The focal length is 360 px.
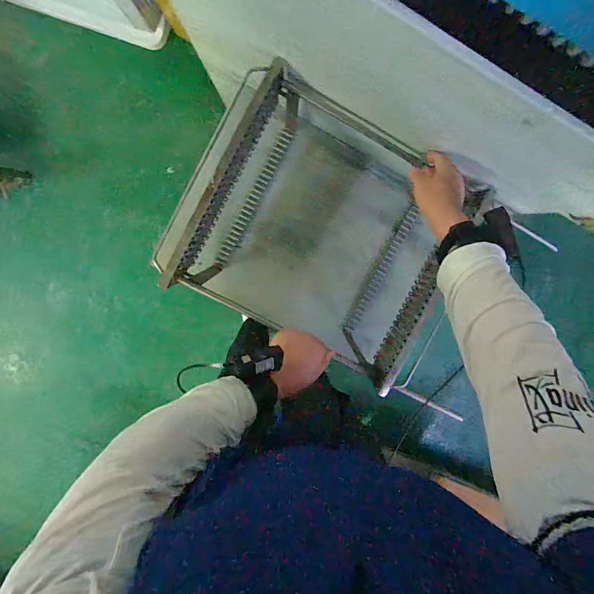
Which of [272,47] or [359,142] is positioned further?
[359,142]

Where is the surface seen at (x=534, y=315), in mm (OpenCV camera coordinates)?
(256, 19, 370)

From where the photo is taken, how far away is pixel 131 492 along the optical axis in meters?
0.335

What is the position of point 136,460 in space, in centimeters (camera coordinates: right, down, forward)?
(-15.4, 15.6, 37.3)

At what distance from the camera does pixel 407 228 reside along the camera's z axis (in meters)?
0.808

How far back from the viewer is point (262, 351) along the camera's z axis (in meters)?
0.494

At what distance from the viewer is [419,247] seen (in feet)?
2.646

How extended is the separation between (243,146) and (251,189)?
22.0 centimetres

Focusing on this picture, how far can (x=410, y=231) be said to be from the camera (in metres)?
0.806

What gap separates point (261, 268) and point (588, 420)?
67.0 centimetres

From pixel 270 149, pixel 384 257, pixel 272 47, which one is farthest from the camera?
pixel 384 257

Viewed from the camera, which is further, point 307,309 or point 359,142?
point 307,309

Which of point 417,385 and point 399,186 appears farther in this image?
point 399,186

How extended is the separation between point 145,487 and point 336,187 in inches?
26.71

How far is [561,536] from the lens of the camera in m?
0.233

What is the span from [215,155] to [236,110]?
78mm

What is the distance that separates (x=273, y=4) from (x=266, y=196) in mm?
364

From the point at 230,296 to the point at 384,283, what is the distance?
1.199 feet

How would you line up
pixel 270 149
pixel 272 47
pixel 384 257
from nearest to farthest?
1. pixel 272 47
2. pixel 270 149
3. pixel 384 257

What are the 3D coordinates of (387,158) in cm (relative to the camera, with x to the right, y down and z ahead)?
(20.8, -31.7, 77.0)

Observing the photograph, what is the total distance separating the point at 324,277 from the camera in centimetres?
87.3

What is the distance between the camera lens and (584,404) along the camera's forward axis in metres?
0.294

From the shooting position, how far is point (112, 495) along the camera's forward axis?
32.9cm
